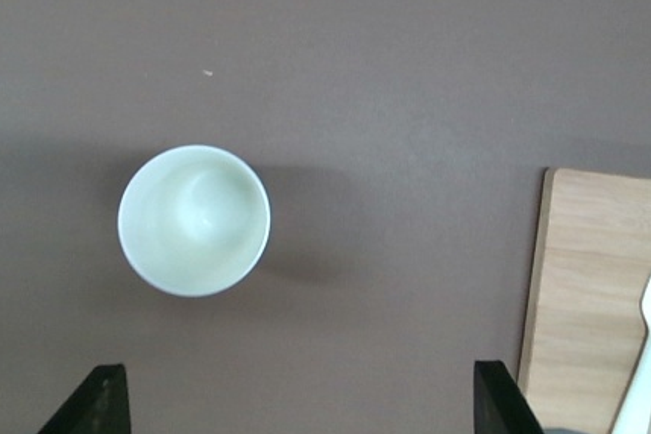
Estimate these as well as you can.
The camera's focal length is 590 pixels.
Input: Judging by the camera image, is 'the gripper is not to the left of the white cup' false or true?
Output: true
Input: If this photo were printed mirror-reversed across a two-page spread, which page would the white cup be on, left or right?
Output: right
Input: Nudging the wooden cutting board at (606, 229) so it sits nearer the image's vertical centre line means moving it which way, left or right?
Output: left
